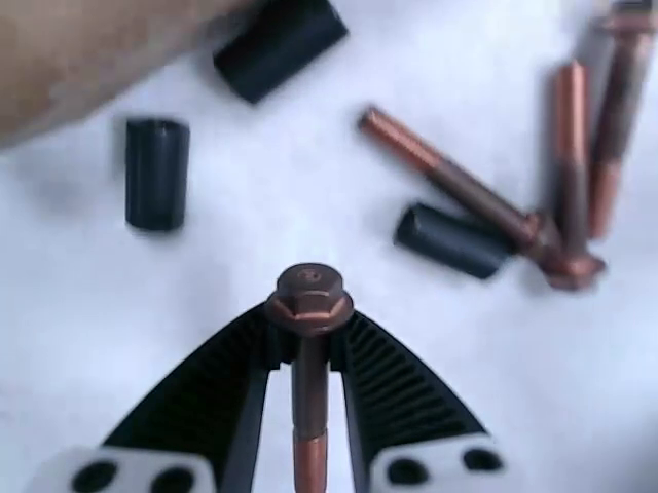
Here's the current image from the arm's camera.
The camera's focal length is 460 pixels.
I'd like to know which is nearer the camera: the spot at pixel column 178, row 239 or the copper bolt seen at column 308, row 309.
The copper bolt seen at column 308, row 309.

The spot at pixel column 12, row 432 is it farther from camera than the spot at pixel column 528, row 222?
Yes.

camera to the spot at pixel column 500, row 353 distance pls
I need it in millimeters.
192 millimeters.

